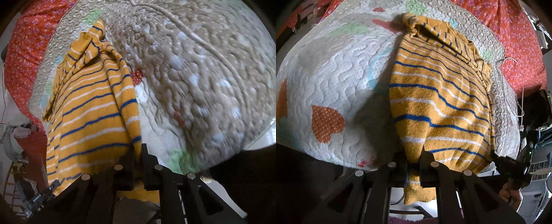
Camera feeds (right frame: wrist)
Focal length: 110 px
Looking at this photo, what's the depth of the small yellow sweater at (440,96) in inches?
The small yellow sweater at (440,96) sits about 5.7 inches away.
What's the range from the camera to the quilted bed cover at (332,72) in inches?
The camera is 4.4 inches from the quilted bed cover at (332,72).
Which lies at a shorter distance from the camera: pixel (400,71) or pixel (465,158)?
The closer one is pixel (400,71).
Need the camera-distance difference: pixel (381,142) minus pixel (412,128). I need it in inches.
Roughly 1.4 inches farther from the camera.
